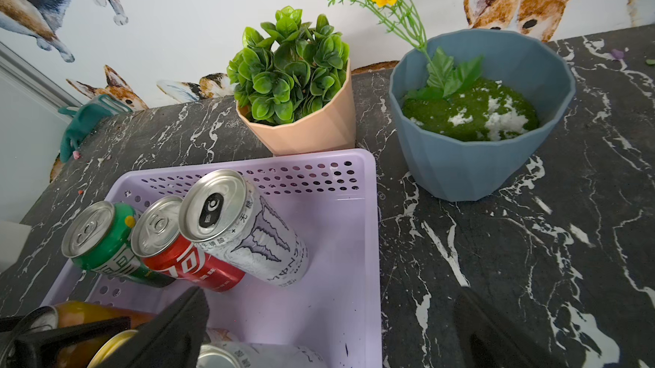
how far in front of the tool tip is the slim silver can near (230, 221), along the approach
No need to be exact. Use a full sentence. To be level with the slim silver can near (230, 221), the gripper must still advance 0.07 m.
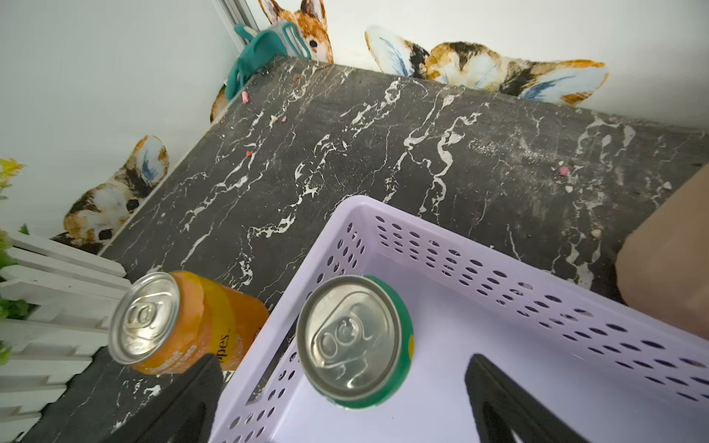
how far in front of the tool tip is the white fence, along the approach
No need to be exact. Use a full sentence. To be level with the white fence, the gripper must still advance 0.14 m.
